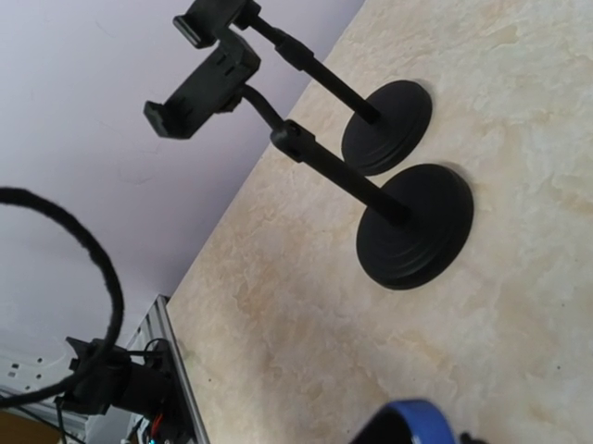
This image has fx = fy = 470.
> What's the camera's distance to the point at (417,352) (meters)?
Roughly 0.332 m from the viewpoint.
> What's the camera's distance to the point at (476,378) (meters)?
Roughly 0.285 m from the viewpoint.
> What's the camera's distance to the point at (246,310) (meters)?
Roughly 0.544 m from the viewpoint.
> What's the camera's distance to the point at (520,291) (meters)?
Roughly 0.289 m from the viewpoint.
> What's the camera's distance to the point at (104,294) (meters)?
Roughly 0.755 m from the viewpoint.
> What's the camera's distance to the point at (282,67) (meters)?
Roughly 0.721 m from the viewpoint.
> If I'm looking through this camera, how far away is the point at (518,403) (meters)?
The camera is 0.255 m from the point at (518,403).
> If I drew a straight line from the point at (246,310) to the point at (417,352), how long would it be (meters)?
I get 0.256 m.
